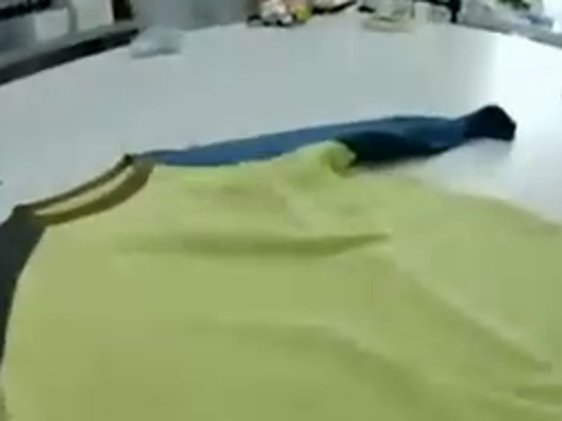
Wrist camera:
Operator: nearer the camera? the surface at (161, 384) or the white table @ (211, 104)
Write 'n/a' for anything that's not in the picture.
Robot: The surface at (161, 384)
